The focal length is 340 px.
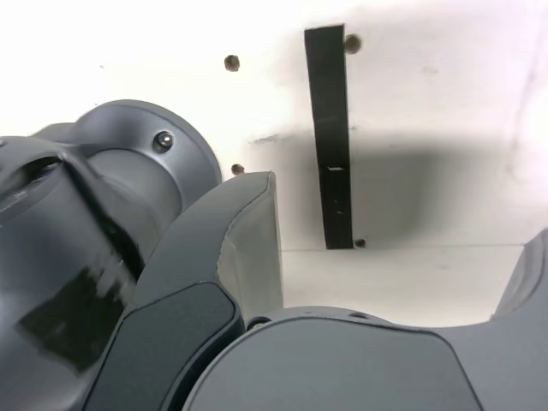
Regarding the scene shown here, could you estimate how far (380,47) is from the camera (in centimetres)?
16.8

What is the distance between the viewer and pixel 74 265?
13.7 cm

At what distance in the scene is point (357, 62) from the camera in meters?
0.173

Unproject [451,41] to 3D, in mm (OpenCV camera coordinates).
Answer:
(89, -81, 163)

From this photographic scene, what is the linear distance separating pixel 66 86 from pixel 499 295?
339 millimetres

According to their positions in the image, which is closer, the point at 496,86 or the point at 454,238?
the point at 496,86

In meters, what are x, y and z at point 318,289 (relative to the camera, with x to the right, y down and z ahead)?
(0.039, 0.070, 0.279)

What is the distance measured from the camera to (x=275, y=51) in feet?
0.576

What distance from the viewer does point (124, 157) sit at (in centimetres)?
18.8

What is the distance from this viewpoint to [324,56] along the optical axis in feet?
0.570

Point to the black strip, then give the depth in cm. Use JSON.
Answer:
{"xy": [330, 137], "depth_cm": 20.0}

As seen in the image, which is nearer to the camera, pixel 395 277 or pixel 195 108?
pixel 195 108

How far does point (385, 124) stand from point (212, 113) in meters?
0.101

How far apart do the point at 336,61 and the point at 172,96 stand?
0.095m

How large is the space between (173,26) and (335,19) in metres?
0.084

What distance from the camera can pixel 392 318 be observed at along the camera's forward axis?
0.289 m

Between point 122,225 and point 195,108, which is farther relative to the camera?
point 195,108

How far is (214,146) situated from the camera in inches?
8.36
